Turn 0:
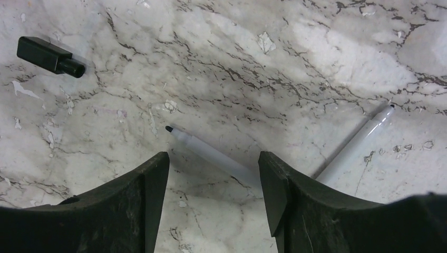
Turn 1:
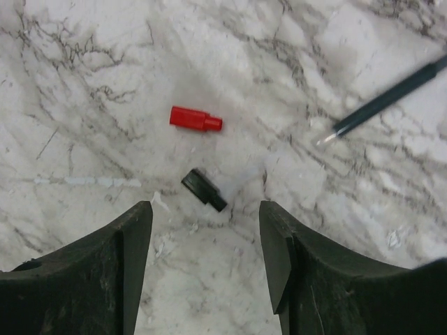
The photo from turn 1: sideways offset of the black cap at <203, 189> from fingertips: left 0.4cm
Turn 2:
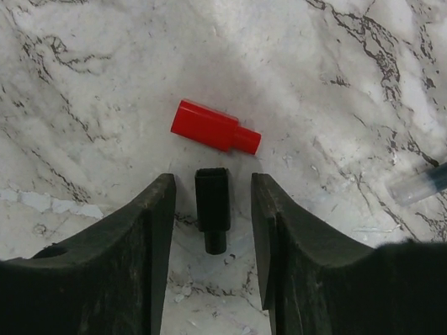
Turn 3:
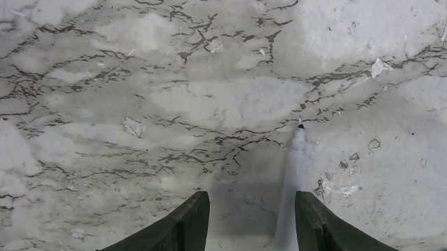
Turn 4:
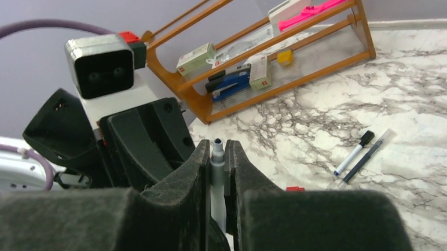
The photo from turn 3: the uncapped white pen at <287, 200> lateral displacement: right 1.7cm
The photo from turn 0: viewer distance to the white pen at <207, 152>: 15.2cm
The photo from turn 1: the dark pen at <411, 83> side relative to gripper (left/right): right
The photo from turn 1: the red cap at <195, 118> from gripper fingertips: 7.1cm
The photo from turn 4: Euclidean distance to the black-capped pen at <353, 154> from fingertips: 38.5cm
